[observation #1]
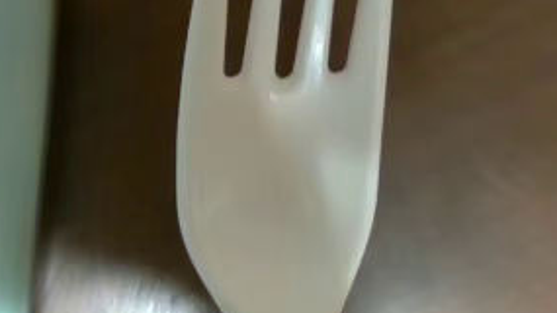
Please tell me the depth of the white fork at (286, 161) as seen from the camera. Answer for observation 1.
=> Looks like 9.0 cm.
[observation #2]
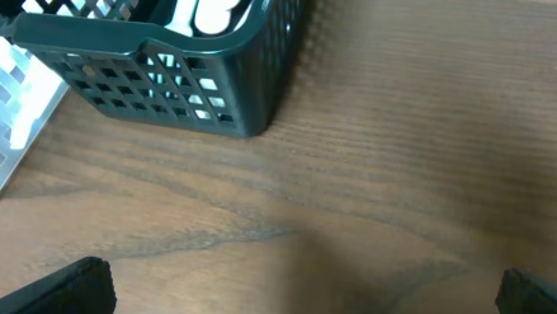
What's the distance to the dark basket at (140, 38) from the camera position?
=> About 14.6 cm.
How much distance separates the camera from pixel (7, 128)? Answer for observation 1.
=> Its depth is about 8.7 cm.
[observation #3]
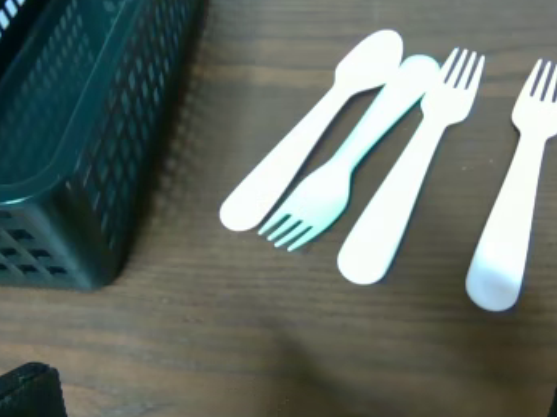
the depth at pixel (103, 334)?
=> I'd say 21.4 cm.
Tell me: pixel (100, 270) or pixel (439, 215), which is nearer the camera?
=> Pixel (100, 270) is the nearer one.
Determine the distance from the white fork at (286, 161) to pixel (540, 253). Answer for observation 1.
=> I get 4.5 cm.
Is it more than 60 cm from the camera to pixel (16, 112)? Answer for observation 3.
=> no
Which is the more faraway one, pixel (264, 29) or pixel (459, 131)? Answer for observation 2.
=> Pixel (459, 131) is deeper.
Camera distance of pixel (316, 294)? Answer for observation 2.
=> Roughly 18.2 cm from the viewpoint.
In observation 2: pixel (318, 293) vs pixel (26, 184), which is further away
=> Pixel (26, 184), it's more distant.
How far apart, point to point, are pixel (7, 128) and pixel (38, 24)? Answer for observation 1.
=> approx 1.5 cm
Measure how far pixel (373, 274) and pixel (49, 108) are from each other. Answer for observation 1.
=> Around 5.5 cm.
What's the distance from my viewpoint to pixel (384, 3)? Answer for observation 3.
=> 34.6 cm from the camera.
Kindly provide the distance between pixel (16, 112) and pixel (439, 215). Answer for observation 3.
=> Close to 23.2 cm.
